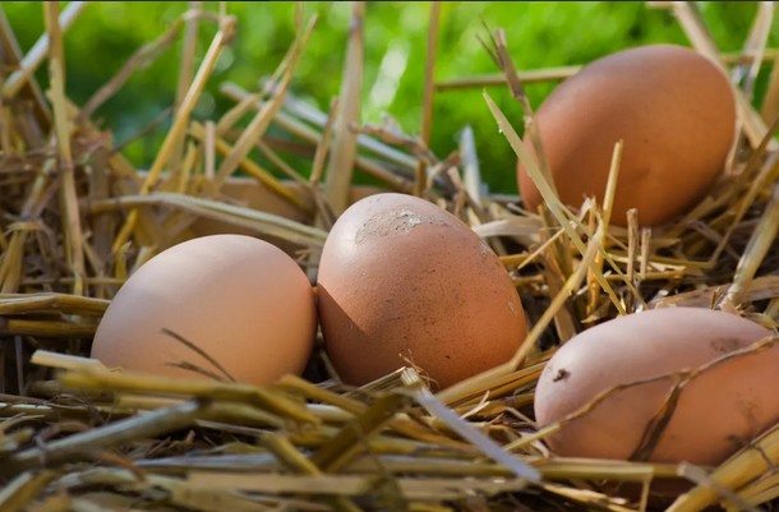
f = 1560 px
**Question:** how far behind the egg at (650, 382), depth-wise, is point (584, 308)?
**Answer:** 0.10 m

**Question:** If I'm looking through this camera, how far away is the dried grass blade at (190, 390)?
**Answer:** 0.32 m

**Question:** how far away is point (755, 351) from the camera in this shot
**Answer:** 0.36 m

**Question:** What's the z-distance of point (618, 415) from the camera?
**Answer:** 0.35 m

